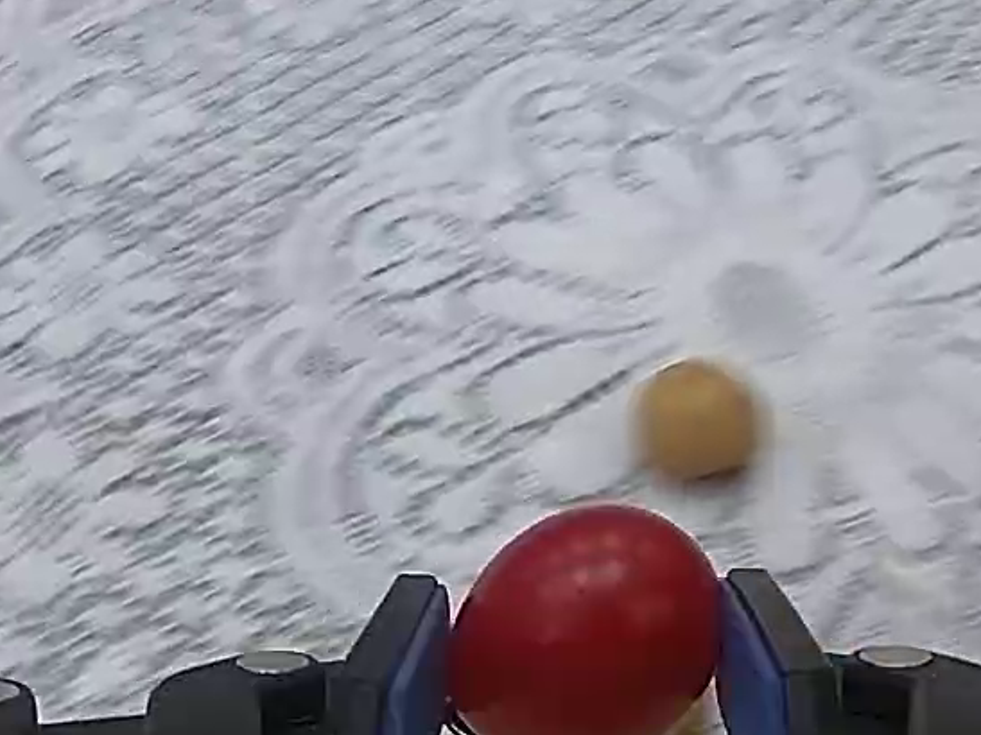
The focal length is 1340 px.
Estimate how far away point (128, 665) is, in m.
0.25
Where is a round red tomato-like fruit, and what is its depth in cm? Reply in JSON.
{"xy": [583, 646], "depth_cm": 13.9}
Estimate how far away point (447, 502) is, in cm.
28.3
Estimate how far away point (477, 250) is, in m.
0.34
